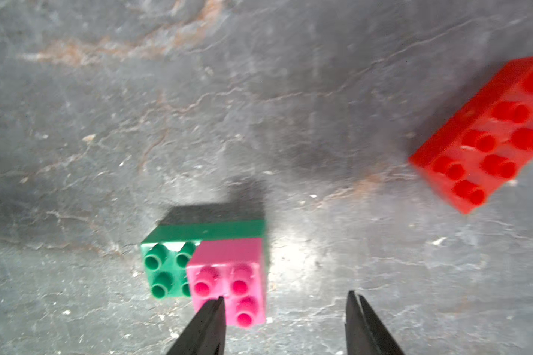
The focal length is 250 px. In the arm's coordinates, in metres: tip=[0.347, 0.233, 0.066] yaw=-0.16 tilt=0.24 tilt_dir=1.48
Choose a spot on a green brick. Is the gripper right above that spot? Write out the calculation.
Green brick: pixel (168, 247)
Where the gripper would land: (285, 246)
Gap right in the picture ≈ -0.061 m
Gap up in the picture ≈ 0.007 m
Picture right, in the arm's axes = (cos(yaw), sin(yaw)) = (cos(-0.16), sin(-0.16)) = (0.987, -0.159)
Picture up, in the arm's axes = (-sin(yaw), cos(yaw)) = (0.159, 0.987)
Move = gap right · picture right + gap up · picture up = -0.061 · (0.987, -0.159) + 0.007 · (0.159, 0.987) = (-0.059, 0.017) m
Target = tip + move = (0.347, 0.233) + (-0.059, 0.017) = (0.288, 0.250) m
Length of the move = √((-0.059)² + 0.017²) = 0.061 m
Lined up (within 0.02 m)? 0.061 ≥ 0.02, so no
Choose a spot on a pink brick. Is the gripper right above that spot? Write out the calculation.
Pink brick: pixel (225, 267)
Where the gripper would land: (285, 246)
Gap right in the picture ≈ -0.027 m
Gap up in the picture ≈ 0.008 m (measured in the arm's xy plane; from this camera angle, the point appears below the landing spot)
Picture right, in the arm's axes = (cos(yaw), sin(yaw)) = (cos(-0.16), sin(-0.16)) = (0.987, -0.159)
Picture up, in the arm's axes = (-sin(yaw), cos(yaw)) = (0.159, 0.987)
Move = gap right · picture right + gap up · picture up = -0.027 · (0.987, -0.159) + 0.008 · (0.159, 0.987) = (-0.025, 0.012) m
Target = tip + move = (0.347, 0.233) + (-0.025, 0.012) = (0.322, 0.245) m
Length of the move = √((-0.025)² + 0.012²) = 0.028 m
Lined up (within 0.02 m)? 0.028 ≥ 0.02, so no
